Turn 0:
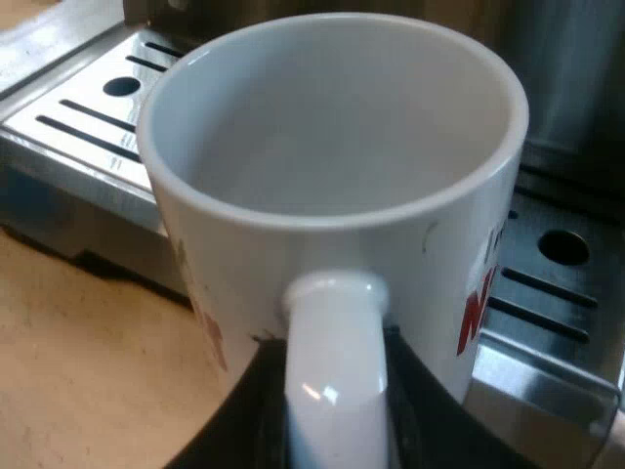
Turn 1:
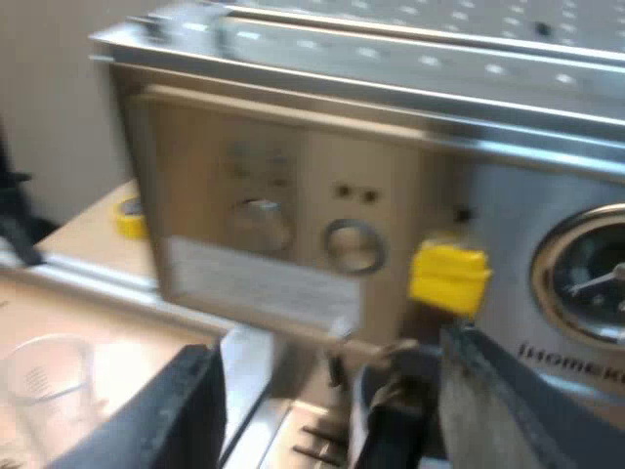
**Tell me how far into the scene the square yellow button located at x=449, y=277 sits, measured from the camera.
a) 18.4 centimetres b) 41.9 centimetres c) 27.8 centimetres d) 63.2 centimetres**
a

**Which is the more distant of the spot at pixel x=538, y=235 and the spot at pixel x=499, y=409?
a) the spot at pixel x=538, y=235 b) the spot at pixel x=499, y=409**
a

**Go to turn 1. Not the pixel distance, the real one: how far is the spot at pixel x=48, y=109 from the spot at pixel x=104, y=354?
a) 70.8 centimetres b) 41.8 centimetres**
a

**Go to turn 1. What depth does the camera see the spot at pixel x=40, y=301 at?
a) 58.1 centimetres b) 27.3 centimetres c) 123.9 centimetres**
a

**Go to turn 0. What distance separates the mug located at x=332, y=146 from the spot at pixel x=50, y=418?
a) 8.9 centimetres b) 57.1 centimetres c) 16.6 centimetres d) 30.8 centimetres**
c

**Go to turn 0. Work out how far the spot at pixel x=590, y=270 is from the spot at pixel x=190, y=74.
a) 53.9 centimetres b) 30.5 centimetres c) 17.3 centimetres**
c

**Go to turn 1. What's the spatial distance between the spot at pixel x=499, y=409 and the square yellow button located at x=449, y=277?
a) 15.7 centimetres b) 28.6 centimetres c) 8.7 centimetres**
c

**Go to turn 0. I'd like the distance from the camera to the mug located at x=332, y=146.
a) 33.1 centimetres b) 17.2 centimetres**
b

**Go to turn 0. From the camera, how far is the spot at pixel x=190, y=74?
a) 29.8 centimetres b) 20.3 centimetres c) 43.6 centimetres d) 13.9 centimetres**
d

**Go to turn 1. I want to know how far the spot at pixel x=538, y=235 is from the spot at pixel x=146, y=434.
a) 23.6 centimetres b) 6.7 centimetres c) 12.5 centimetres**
c

